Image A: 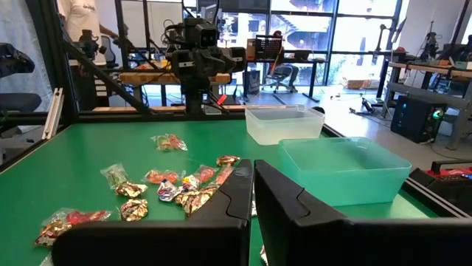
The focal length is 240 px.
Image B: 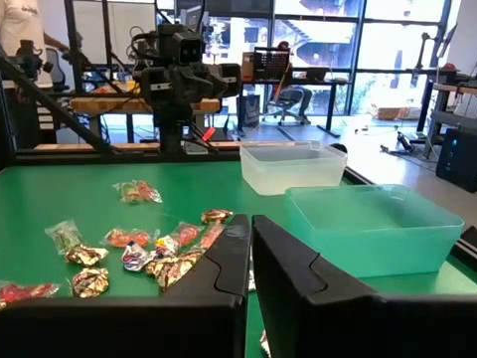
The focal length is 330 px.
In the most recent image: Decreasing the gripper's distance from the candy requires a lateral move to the left.
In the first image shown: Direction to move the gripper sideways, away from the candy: right.
